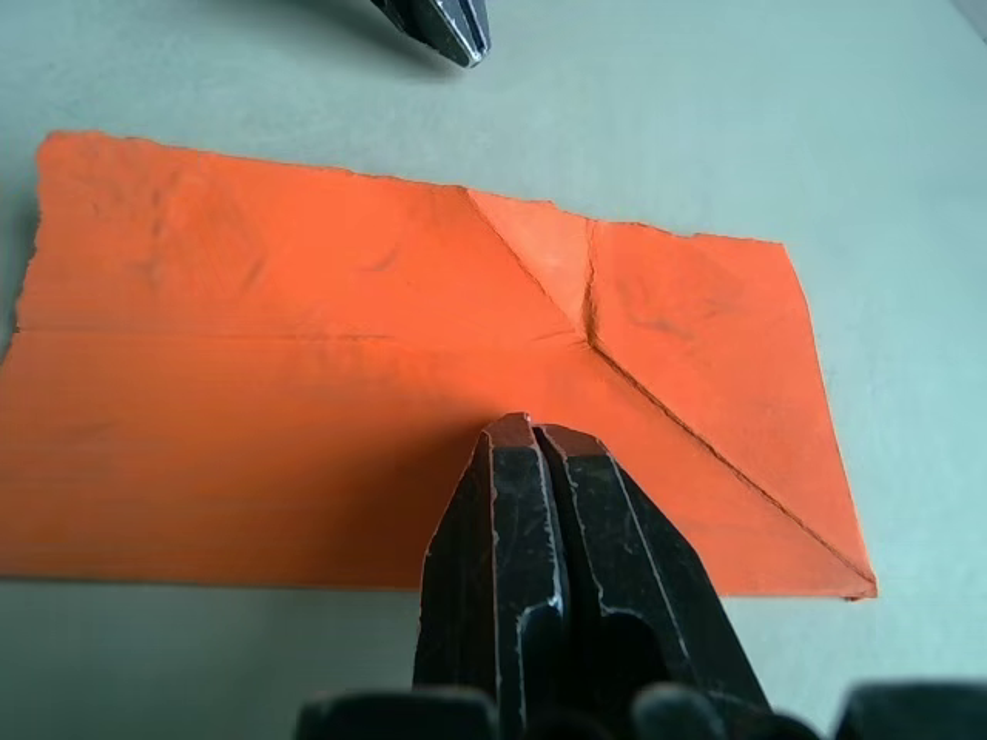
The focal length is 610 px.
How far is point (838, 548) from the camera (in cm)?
10.5
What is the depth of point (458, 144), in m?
0.136
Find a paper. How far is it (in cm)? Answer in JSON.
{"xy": [266, 355], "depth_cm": 10.3}
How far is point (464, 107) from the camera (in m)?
0.143
